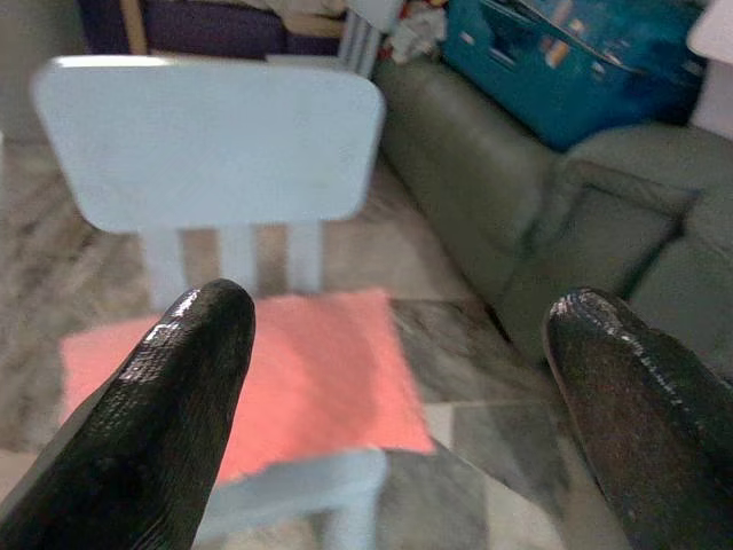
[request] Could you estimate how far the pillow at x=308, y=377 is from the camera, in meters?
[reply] Its depth is about 0.543 m.
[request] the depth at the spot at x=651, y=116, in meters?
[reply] It's about 0.863 m away.
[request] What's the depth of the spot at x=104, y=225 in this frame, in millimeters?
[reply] About 540 mm.
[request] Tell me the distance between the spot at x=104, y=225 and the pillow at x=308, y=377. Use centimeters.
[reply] Close to 29.4 cm.
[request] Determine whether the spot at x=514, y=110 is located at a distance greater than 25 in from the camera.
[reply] yes
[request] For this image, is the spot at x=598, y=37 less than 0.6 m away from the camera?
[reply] no
